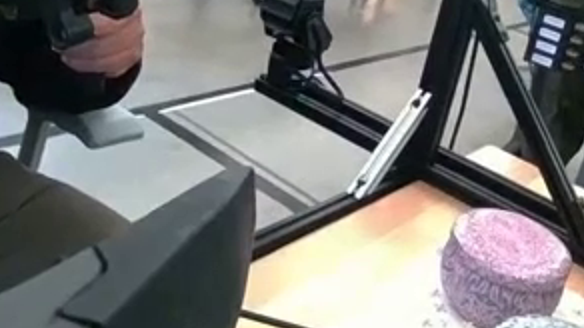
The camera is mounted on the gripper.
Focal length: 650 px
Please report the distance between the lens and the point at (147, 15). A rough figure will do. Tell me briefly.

The point at (147, 15) has a depth from the camera of 378 cm.

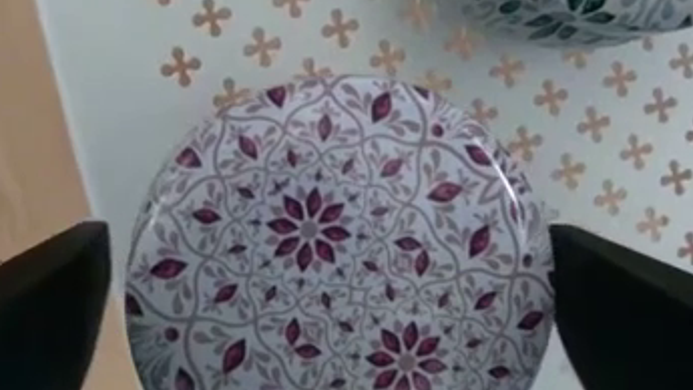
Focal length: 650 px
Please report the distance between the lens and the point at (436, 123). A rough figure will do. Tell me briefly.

The point at (436, 123) has a depth from the camera of 10 cm.

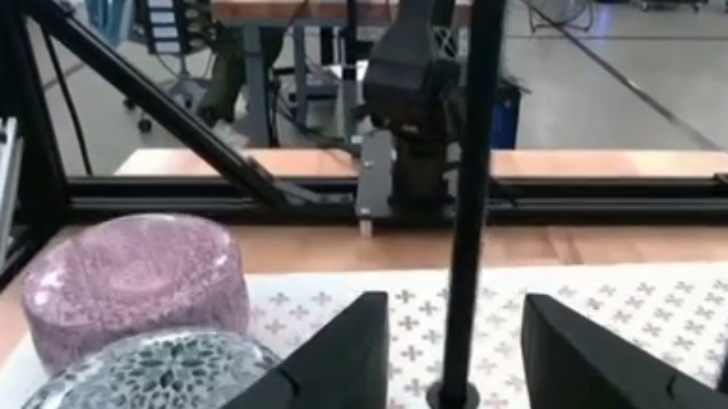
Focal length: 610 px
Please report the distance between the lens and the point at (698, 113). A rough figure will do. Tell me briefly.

The point at (698, 113) has a depth from the camera of 319 cm.

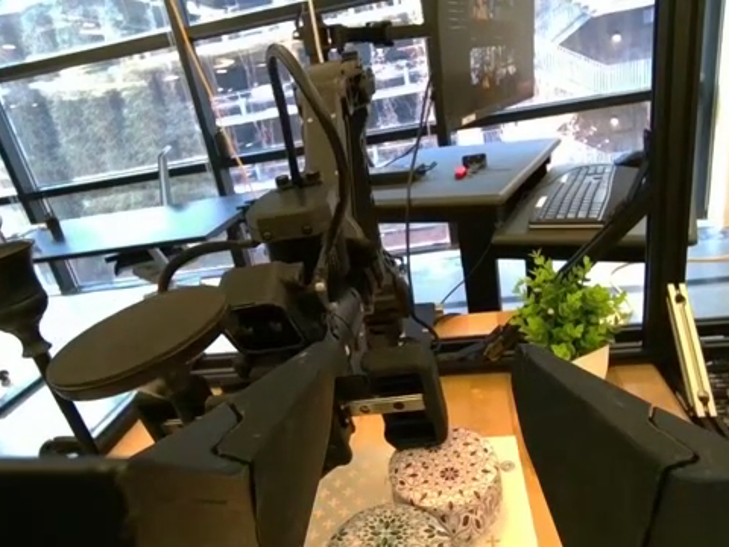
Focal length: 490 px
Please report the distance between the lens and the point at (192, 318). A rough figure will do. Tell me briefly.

The point at (192, 318) has a depth from the camera of 20 cm.

